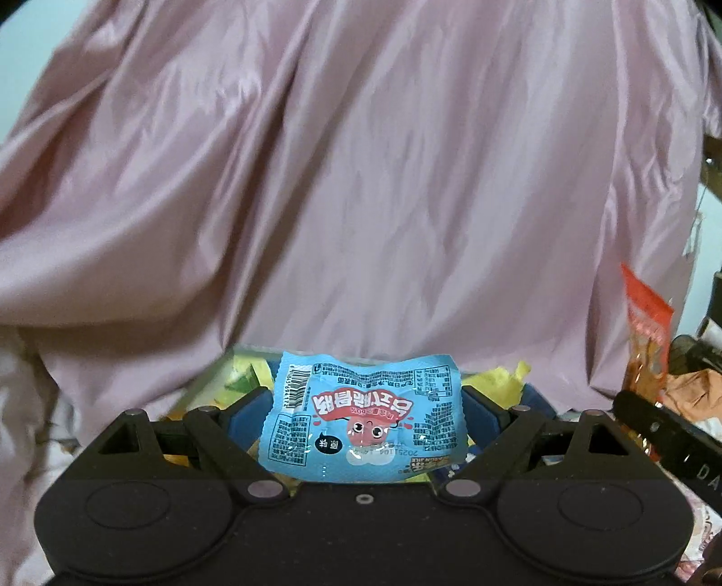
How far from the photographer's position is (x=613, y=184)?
46.3 centimetres

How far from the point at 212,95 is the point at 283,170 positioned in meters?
0.12

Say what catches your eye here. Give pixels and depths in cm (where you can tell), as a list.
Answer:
- draped pink sheet (361,180): 39.1 cm
- crumpled blue snack packet (361,413)

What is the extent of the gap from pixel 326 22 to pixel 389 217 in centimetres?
24.2

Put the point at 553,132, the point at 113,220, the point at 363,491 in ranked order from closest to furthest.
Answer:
1. the point at 363,491
2. the point at 113,220
3. the point at 553,132

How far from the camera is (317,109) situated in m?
0.28

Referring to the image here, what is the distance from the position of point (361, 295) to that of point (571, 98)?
0.39 meters

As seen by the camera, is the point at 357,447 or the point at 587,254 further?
the point at 587,254

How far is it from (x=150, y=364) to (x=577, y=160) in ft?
1.87

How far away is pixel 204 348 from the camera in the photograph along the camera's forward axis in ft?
1.08

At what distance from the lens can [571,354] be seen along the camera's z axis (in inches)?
20.85

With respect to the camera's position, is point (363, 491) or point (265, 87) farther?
point (265, 87)

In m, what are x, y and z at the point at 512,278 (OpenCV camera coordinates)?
(0.199, -0.043, 0.423)

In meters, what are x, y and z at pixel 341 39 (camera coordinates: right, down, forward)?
(-0.022, -0.264, 0.249)

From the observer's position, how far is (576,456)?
6.2 centimetres

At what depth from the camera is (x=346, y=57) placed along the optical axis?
277 millimetres

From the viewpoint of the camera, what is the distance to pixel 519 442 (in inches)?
2.93

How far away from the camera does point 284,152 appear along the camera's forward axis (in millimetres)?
273
